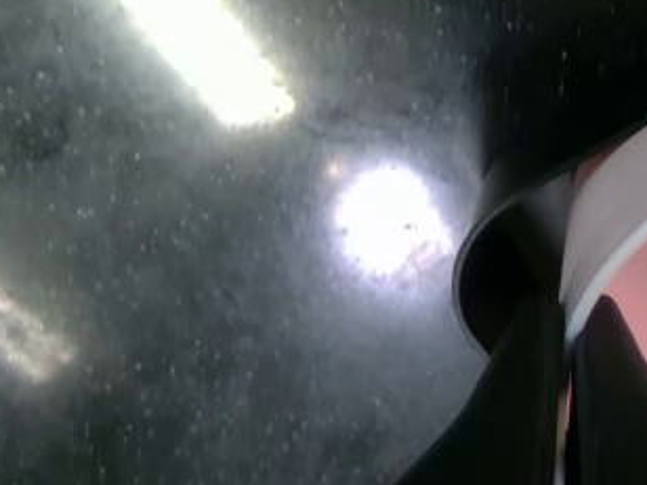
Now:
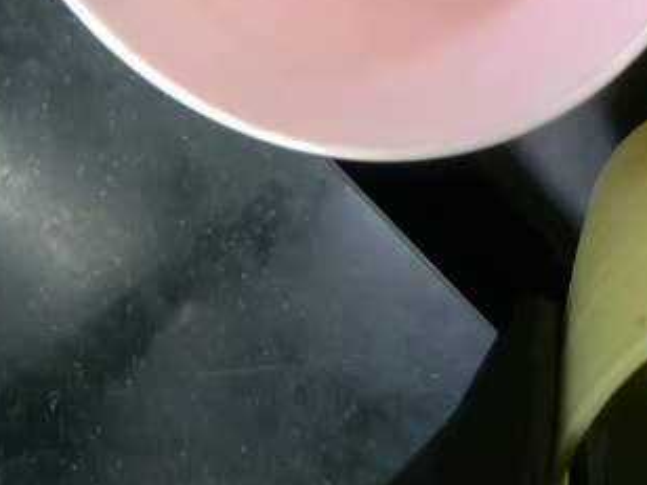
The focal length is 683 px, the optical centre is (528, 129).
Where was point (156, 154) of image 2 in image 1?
[356, 430]
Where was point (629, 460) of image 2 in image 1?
on the gripper
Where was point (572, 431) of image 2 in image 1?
on the gripper
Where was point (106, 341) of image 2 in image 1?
out of view
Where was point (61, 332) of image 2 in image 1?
out of view
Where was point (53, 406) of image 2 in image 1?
out of view
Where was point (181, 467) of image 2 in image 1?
out of view
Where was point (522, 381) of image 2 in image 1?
on the gripper
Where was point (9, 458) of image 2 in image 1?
out of view
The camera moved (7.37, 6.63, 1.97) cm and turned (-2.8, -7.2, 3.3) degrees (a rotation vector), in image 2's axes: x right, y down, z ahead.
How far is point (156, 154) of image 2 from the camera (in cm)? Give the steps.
In image 1: (356, 430)
Lens distortion: small
Corrected for the turn = (356, 430) rotated by (2.8, 7.2, -3.3) degrees = (463, 392)
Shift in x = 463 - 156 = 307 px
Pixels from centre = 463 - 528 = -65 px
Depth = (focal length × move right - pixels from centre × move ahead) / shift = (683 × 7.37 - (-65) × 1.97) / 307 = (5033.71 - (-128.05)) / 307 = 5161.76 / 307 = 16.8 cm
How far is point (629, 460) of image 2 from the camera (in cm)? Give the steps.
In image 1: it moves with the camera, so can't triangulate
Estimated depth ≈ 6.0 cm
